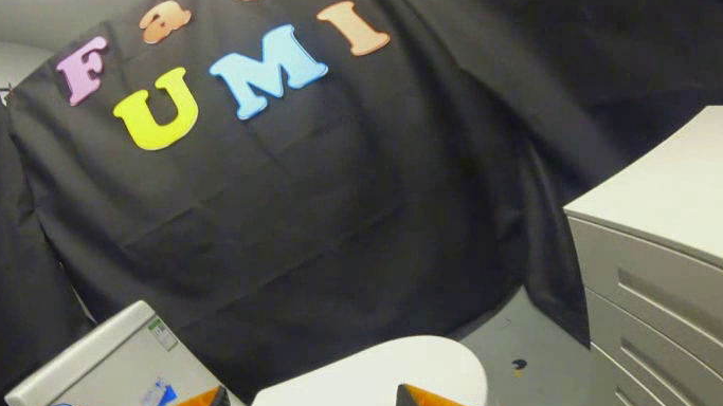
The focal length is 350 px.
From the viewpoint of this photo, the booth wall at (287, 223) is 1049 millimeters away.
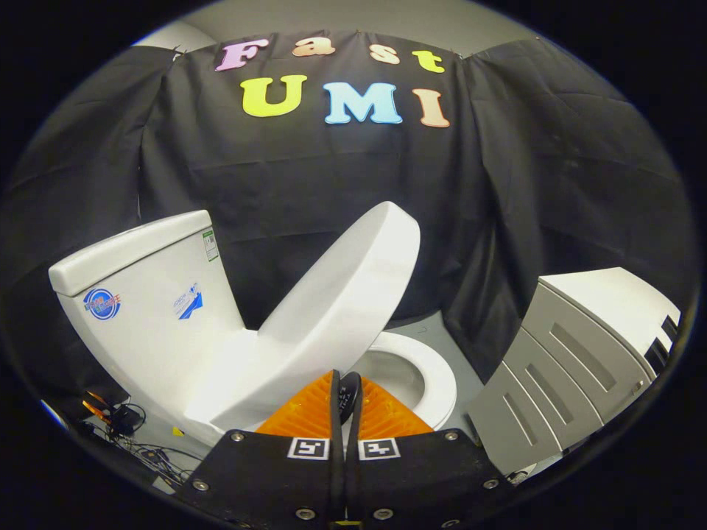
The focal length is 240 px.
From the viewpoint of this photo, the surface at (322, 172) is 929 millimeters away.
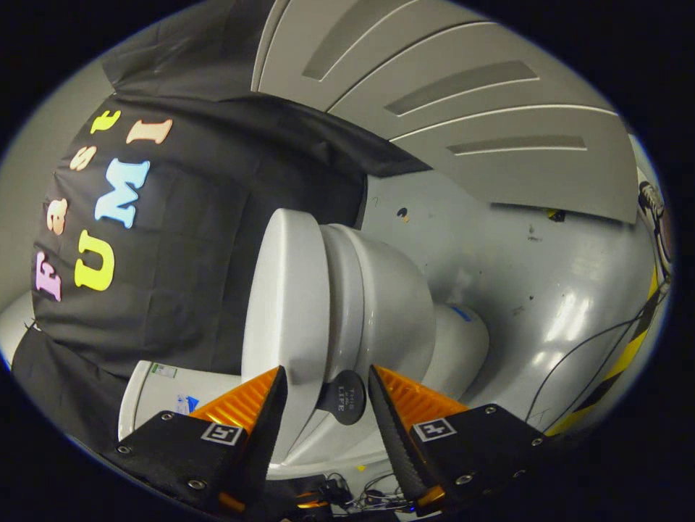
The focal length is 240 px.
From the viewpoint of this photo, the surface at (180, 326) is 839 millimeters away.
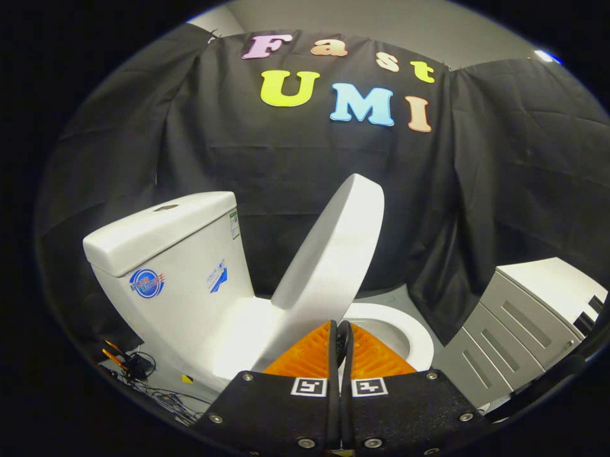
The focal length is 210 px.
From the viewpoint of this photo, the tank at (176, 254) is 238 millimeters away.
